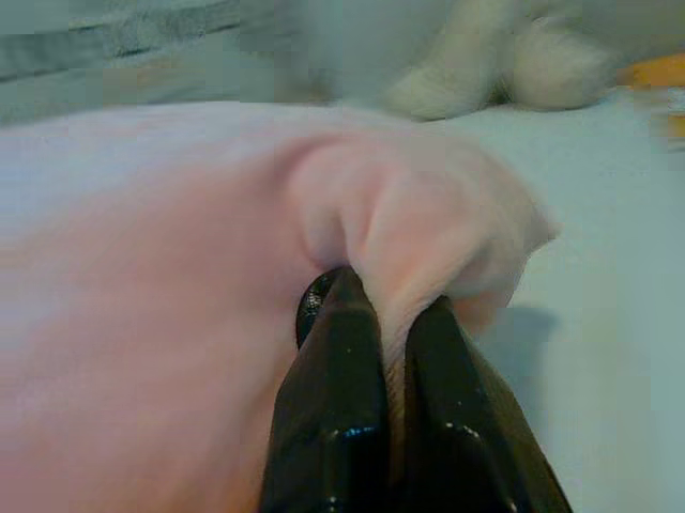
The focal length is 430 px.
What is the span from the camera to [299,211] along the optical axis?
0.352ft

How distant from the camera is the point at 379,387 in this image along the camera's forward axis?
0.061m

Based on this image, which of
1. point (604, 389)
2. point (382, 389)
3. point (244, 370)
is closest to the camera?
point (382, 389)

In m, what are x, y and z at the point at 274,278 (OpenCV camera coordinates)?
(-0.016, 0.006, 0.101)

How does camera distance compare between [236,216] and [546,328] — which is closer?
[236,216]

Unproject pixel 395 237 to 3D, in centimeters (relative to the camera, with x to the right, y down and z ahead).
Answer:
(1.0, -0.3, 8.4)

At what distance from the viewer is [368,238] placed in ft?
0.286

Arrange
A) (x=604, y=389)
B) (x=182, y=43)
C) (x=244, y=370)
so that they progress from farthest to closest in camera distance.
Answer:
1. (x=182, y=43)
2. (x=604, y=389)
3. (x=244, y=370)

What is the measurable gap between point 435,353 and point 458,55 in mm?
986

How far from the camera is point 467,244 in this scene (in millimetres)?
83

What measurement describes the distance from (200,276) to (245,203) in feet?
0.071

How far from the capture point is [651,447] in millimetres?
276

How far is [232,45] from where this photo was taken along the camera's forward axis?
0.960 meters

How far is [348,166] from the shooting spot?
11.0 centimetres

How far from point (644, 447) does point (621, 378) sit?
0.192 ft

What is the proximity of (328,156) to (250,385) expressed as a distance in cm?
6.3

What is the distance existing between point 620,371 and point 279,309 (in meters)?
0.333

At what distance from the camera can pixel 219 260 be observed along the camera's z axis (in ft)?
0.330

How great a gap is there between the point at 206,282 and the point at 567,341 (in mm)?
353

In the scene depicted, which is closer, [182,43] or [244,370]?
[244,370]

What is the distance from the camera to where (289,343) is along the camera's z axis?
93 millimetres

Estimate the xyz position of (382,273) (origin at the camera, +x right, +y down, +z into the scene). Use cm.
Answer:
(0.7, 0.4, 7.9)

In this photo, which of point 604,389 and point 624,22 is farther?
point 624,22
